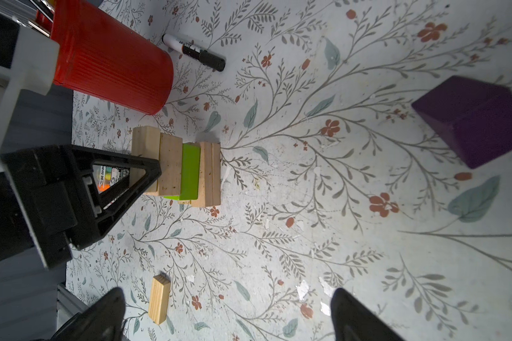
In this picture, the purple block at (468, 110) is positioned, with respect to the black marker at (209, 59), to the right.
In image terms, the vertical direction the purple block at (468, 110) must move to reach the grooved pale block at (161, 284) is down.
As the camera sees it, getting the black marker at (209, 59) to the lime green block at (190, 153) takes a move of 1.9 cm left, 12.0 cm down and 3.2 cm back.
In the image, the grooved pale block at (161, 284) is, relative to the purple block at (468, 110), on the left.
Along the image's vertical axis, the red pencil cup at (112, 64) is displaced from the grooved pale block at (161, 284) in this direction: up.
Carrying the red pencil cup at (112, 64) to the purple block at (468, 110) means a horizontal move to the right in the frame.
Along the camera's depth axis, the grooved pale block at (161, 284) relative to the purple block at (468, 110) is farther.
